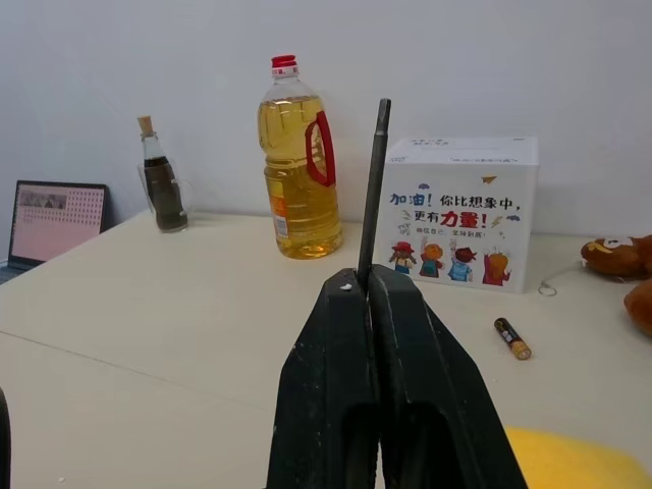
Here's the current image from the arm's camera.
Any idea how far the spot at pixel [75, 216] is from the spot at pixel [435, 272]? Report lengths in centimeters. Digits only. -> 80.7
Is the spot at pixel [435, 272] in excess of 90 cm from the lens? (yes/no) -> no
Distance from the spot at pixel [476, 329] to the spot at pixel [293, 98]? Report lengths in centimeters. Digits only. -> 35.8
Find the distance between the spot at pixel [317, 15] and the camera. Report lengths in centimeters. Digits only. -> 55.3
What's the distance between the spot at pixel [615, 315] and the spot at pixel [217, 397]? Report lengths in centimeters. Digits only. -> 40.4
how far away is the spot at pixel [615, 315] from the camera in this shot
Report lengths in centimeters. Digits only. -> 40.3
